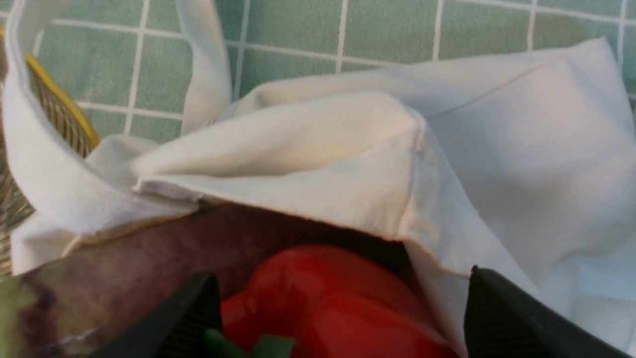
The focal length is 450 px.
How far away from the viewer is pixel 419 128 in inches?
4.89

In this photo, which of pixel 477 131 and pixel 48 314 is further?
pixel 477 131

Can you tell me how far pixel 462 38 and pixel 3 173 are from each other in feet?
0.74

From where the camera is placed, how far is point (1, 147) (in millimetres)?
200

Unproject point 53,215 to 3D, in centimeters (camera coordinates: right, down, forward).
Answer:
(-7.8, 1.0, 13.4)

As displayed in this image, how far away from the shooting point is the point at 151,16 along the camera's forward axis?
212 millimetres

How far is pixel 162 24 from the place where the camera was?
0.697 ft

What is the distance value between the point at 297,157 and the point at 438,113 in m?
0.10

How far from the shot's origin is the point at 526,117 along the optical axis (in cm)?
21.0

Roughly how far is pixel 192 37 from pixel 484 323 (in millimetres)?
171

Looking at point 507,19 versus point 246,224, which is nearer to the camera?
point 246,224

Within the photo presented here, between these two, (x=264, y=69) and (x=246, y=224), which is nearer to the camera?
(x=246, y=224)

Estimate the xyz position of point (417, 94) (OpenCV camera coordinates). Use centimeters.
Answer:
(4.6, -4.1, 20.6)

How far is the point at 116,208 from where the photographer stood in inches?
5.37

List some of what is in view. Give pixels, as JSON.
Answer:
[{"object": "pepper", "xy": [328, 299]}]

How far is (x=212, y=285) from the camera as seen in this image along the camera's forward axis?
11.1 cm

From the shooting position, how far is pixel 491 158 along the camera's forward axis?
0.687 feet

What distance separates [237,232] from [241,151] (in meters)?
0.03
